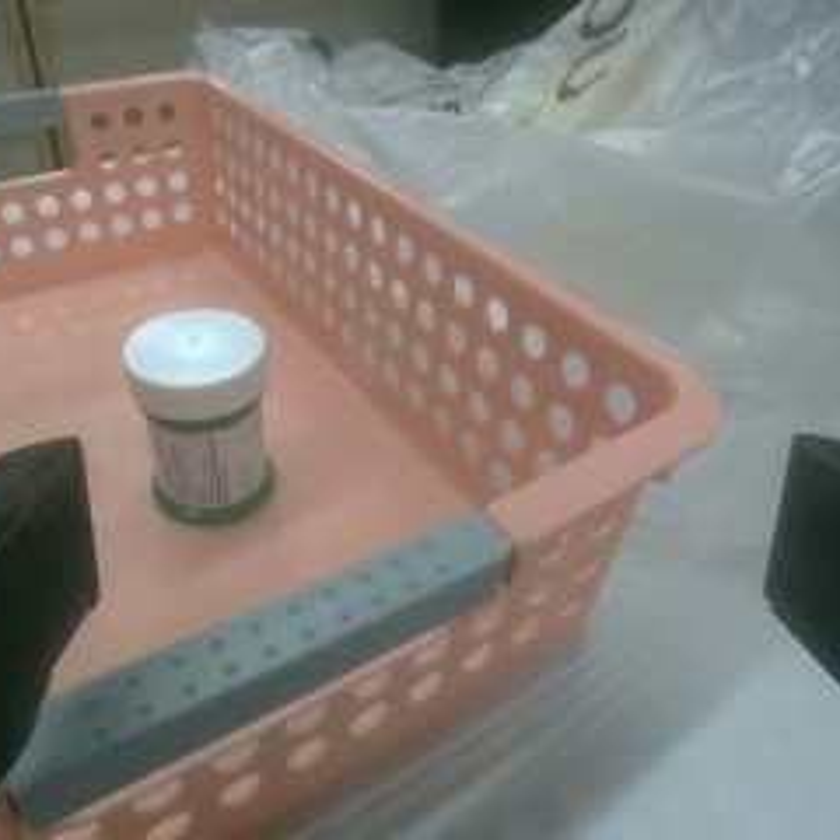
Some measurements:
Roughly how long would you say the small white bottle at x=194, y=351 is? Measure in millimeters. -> roughly 65 mm
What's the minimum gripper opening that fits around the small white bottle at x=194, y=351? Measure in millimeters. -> roughly 31 mm
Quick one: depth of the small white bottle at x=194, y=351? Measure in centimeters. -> roughly 21.3 cm
